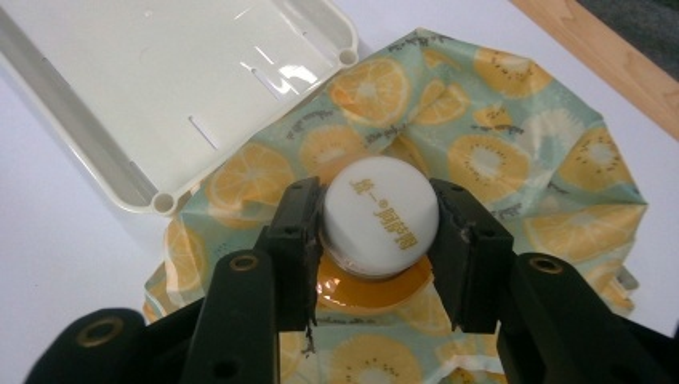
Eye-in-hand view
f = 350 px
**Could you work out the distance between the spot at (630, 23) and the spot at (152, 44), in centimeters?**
136.7

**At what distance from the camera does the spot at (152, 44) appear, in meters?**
0.284

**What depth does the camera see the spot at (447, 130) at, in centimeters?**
22.6

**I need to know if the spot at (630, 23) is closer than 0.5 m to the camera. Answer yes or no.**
No.

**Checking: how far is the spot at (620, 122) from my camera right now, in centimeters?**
29.5

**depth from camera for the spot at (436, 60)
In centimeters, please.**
22.4

